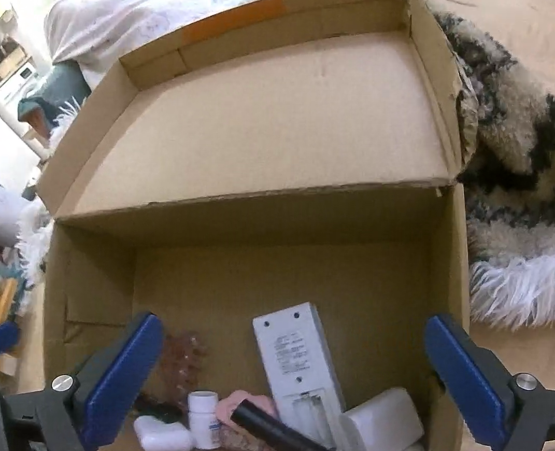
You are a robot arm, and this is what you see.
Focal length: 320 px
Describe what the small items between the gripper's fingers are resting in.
They are resting inside an open brown cardboard box.

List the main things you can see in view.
There is an open cardboard box, a long white object with a printed label, a small white bottle, a black cylindrical object, a pink item, other small white objects, a shaggy black-and-cream textile and two blue gripper fingers.

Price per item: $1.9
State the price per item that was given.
$1.9 per item

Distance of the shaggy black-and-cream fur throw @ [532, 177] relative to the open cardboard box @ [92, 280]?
about 14.7in

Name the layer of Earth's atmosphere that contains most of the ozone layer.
The stratosphere contains most of the ozone layer.

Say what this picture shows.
A gripper with two blue fingers is held over an open cardboard box with a few small items at the bottom, beside a shaggy black-and-cream textile.

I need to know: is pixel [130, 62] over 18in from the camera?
no

